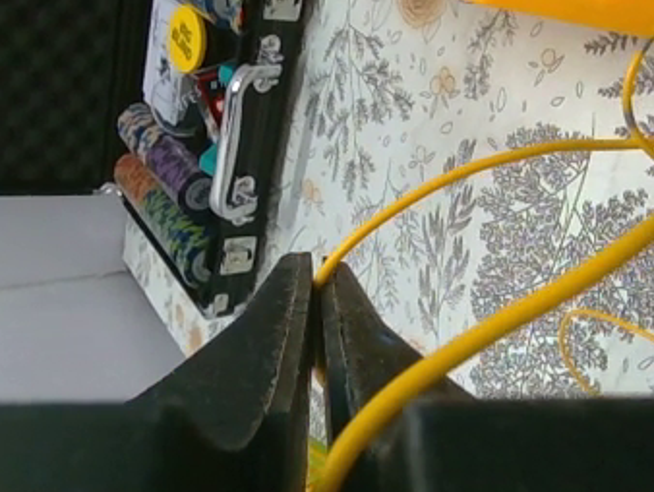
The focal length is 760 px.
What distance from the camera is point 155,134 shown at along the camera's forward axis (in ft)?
1.958

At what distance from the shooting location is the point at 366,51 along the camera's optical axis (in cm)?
42.5

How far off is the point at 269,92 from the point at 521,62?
188mm

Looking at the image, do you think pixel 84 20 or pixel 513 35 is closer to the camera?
pixel 513 35

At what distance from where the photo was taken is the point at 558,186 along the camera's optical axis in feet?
1.064

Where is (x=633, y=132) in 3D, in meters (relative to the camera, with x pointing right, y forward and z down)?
(0.118, 0.289, -0.044)

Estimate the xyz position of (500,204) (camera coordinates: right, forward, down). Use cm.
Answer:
(8.0, 35.3, -2.0)

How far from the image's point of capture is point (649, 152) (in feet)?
0.914

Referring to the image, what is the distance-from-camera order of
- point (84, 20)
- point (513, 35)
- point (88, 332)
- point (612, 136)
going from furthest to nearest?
point (88, 332) → point (84, 20) → point (513, 35) → point (612, 136)

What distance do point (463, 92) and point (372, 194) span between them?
0.092m

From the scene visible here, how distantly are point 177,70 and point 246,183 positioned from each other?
0.140 metres

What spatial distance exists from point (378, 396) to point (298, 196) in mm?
425

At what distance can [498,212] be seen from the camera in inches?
13.95

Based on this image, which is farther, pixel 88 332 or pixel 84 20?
pixel 88 332

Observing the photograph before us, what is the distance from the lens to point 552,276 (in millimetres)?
332

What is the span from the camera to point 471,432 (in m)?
0.034

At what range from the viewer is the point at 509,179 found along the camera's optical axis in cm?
34.6

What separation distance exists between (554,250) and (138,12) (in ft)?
1.409

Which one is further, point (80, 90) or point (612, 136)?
point (80, 90)

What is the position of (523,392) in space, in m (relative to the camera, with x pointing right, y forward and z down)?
(0.091, 0.359, 0.067)

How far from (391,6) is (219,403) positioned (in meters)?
0.358

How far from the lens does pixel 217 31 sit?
1.729 ft

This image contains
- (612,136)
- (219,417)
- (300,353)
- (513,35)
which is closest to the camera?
(219,417)
